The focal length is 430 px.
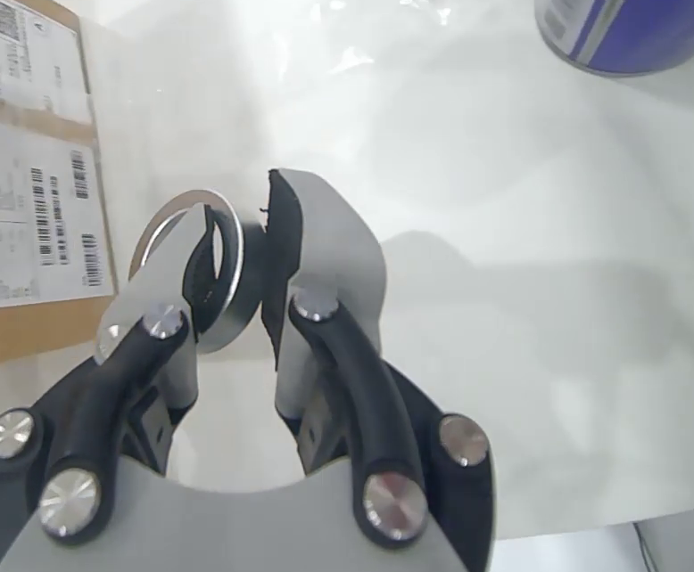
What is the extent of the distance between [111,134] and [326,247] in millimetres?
229

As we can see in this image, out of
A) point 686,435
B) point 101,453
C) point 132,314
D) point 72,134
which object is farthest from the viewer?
point 72,134

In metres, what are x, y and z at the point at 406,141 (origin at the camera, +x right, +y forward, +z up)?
(0.026, 0.192, 0.064)

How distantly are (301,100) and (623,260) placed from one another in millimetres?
151

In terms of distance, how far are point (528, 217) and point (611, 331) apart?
1.97 inches

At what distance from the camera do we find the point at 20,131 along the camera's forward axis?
190 mm

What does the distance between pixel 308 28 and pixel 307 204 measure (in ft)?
0.492

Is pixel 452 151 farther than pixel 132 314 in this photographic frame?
Yes

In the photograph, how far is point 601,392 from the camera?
0.594ft

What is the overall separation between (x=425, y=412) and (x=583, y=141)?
14.3 centimetres

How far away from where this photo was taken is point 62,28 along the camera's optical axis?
9.06 inches

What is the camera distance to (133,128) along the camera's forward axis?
0.779 feet

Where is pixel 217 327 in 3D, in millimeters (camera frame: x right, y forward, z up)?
(-35, 113, -12)

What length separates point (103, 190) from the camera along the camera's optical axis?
0.809 feet

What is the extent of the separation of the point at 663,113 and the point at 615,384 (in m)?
0.100

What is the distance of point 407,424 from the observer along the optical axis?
0.075 metres

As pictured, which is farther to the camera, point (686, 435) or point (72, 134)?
point (72, 134)

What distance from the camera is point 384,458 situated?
0.226ft

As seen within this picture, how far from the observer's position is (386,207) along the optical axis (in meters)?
0.197

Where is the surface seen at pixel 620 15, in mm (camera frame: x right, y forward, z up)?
(81, 126, 78)

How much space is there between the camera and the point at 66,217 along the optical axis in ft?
0.701

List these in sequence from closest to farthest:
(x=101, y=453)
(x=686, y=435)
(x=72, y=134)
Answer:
1. (x=101, y=453)
2. (x=686, y=435)
3. (x=72, y=134)

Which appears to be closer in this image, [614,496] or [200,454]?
[614,496]
